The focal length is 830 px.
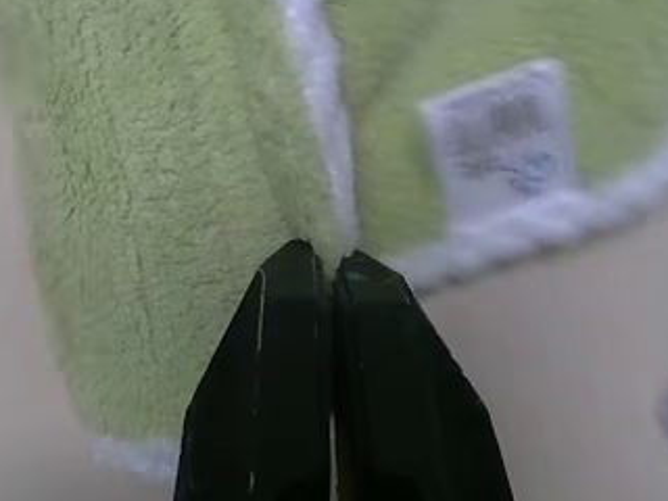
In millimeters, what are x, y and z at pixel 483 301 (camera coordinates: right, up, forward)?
(31, -11, 182)

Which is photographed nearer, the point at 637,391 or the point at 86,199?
the point at 86,199

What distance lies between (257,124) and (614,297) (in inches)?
3.82

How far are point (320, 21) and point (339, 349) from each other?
0.067 meters

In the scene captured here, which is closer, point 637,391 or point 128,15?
point 128,15

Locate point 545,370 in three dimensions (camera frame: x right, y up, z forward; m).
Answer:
(0.045, -0.026, 0.187)

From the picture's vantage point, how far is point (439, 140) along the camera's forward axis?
17.7 centimetres

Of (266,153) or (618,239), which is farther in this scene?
(618,239)

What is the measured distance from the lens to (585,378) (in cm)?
19.0

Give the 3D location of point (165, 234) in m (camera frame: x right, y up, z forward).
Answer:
(-0.029, 0.003, 0.140)

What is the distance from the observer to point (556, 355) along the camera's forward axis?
0.617 ft

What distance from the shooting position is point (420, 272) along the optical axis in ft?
0.578

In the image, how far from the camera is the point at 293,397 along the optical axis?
9.3cm

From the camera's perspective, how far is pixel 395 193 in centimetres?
17.4

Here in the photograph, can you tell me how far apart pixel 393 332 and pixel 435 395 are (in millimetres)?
11

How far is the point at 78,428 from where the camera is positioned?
0.153 metres

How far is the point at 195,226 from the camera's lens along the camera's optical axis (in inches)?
5.52

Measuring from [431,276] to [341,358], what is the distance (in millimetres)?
76

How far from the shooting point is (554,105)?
0.187 meters

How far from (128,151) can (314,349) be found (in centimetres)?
5.8
